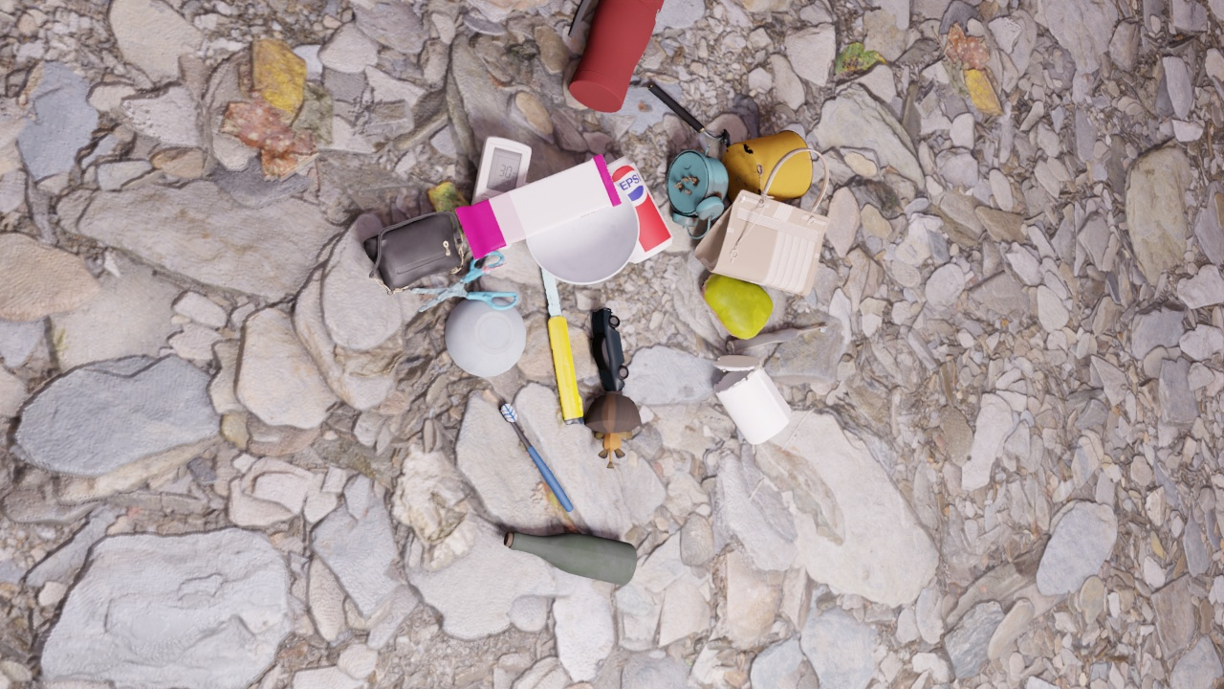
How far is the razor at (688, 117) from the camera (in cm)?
126.5
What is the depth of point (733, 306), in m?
1.231
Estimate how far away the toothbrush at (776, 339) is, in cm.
130.5
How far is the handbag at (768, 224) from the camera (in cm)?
122.9
